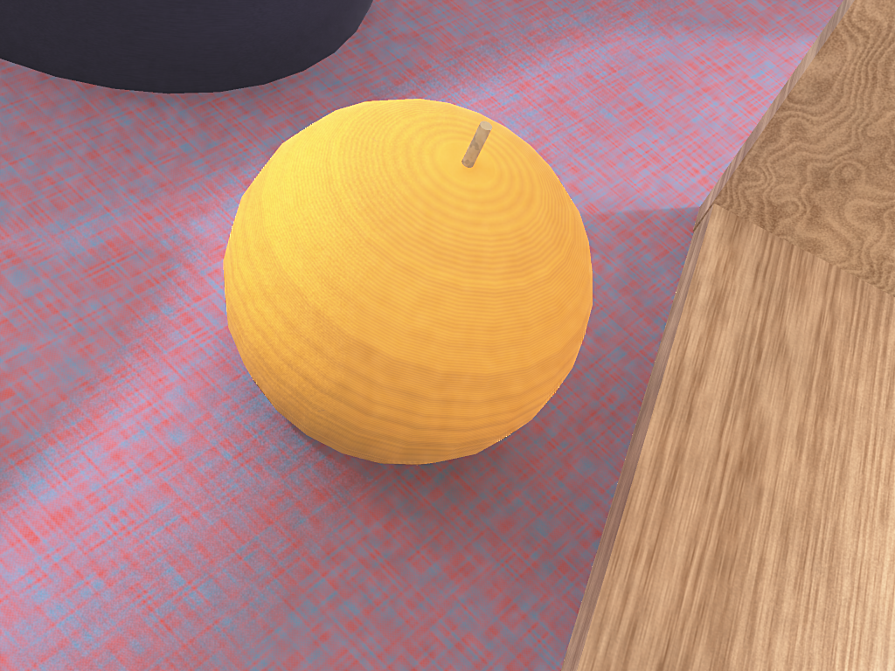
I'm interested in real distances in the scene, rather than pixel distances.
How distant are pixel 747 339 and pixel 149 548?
167mm

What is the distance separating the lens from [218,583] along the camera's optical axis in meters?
0.27

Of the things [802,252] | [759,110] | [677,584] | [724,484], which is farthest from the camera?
[759,110]

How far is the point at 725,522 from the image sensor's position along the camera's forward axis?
31.0cm

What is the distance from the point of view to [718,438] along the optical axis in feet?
1.07

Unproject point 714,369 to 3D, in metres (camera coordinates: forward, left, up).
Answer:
(0.341, -0.068, -0.009)

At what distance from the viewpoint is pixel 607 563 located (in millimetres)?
292

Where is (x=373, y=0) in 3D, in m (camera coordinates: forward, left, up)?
(0.410, 0.023, 0.103)

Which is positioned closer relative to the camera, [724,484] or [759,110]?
[724,484]

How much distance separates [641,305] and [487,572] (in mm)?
104

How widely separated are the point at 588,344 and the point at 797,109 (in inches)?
3.33

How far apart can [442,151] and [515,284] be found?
0.099ft

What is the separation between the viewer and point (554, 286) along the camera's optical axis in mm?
264

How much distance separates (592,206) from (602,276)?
2.7 cm

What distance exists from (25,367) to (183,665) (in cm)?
7.5

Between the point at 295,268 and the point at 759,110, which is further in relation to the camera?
the point at 759,110

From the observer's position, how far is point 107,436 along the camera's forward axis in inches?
11.10

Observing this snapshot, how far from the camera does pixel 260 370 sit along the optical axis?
271 millimetres

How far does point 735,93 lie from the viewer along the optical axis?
44.8 centimetres

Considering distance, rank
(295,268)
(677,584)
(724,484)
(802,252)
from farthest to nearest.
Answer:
1. (802,252)
2. (724,484)
3. (677,584)
4. (295,268)

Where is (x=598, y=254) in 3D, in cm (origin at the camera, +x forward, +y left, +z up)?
(37.2, -4.2, 2.2)

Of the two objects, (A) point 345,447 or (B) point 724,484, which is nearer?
(A) point 345,447

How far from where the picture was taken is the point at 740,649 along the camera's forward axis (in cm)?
28.9
